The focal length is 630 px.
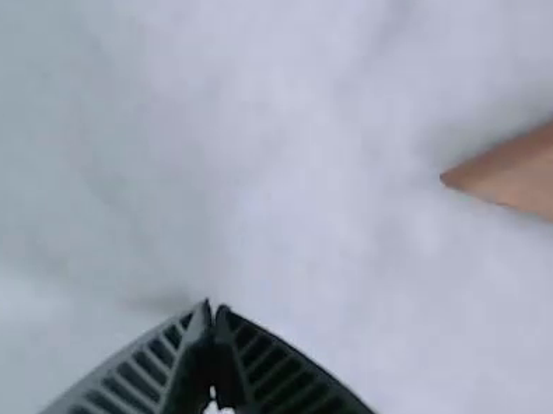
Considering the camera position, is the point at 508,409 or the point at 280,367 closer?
the point at 280,367

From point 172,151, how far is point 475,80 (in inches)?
2.11

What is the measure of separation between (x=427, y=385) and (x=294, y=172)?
5.5 cm

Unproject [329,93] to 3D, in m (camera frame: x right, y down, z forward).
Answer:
(0.009, -0.020, 0.109)

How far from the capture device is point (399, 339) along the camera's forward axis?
0.13 metres

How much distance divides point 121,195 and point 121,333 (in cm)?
3.0

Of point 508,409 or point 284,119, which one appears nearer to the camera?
point 284,119

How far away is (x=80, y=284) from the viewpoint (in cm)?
12.3

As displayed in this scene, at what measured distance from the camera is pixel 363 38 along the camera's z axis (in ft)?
0.35

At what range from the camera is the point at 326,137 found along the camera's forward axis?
0.369ft

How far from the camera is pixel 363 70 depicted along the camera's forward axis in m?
0.11

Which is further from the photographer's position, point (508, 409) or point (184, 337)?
point (508, 409)

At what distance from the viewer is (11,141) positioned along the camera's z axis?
11.1 cm

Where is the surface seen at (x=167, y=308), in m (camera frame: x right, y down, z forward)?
(-0.022, 0.020, 0.125)

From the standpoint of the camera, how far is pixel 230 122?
0.11 m

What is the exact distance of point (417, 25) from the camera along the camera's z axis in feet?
0.35

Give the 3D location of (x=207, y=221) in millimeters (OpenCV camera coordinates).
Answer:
(-13, 3, 118)

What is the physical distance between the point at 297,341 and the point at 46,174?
59mm

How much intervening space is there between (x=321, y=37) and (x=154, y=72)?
0.094ft

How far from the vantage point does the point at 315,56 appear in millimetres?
107

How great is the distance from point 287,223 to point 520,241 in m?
0.04
